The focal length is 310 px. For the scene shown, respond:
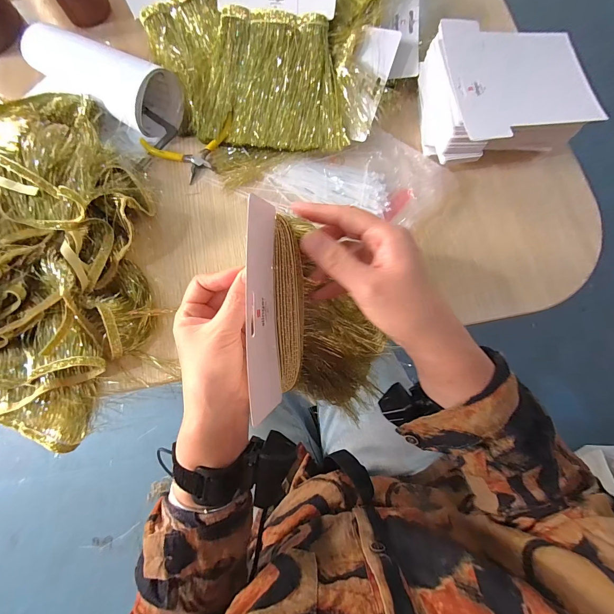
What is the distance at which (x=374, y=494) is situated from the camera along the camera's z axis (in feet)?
1.348

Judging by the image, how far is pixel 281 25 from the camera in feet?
1.441

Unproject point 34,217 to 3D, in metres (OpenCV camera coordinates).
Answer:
(-0.318, -0.103, 0.357)

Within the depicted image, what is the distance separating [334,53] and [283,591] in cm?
61.4

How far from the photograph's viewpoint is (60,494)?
99.4cm

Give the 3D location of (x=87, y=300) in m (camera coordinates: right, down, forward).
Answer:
(-0.269, -0.007, 0.374)

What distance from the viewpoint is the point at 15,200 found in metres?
0.357

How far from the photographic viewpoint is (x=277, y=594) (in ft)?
0.742

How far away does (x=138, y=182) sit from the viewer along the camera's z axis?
1.392ft

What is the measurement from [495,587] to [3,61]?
2.919ft

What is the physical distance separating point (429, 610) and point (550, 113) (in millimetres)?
565

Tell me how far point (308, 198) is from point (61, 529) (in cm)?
131.9

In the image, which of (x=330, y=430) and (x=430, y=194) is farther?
(x=330, y=430)

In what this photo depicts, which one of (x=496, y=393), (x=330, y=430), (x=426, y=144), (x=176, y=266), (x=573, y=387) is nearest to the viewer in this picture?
(x=496, y=393)

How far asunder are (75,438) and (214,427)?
8.45 inches

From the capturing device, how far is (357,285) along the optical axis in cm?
22.4

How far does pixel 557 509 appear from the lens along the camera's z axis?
0.259m

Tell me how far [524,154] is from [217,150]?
0.448 metres

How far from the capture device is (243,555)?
29.4 cm

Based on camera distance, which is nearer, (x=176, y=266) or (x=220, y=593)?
(x=220, y=593)

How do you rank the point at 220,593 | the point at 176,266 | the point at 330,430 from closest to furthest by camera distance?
the point at 220,593
the point at 176,266
the point at 330,430

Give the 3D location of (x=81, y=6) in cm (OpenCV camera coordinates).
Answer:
(-36.7, -48.6, 51.1)

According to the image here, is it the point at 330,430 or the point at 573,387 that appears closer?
the point at 330,430
